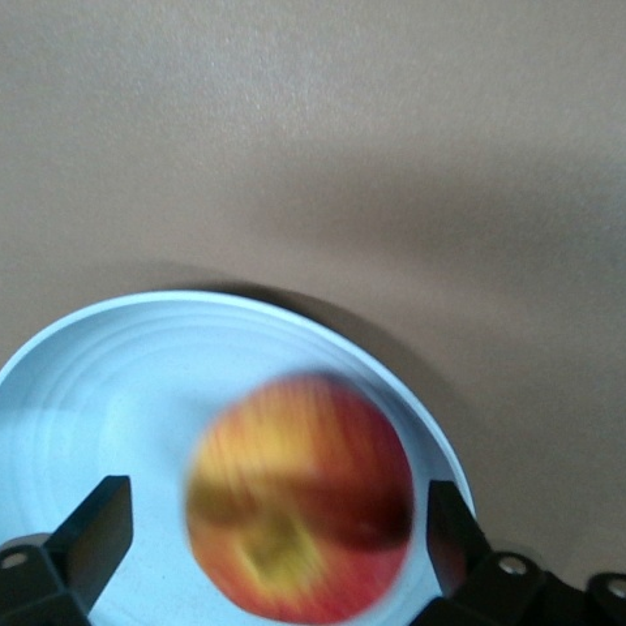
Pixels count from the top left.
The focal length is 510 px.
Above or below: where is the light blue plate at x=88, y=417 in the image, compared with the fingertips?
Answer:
Above
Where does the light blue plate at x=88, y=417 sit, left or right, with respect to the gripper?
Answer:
Left
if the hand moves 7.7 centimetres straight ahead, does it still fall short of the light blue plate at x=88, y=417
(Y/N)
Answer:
N
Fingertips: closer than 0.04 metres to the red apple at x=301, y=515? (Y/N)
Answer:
Y
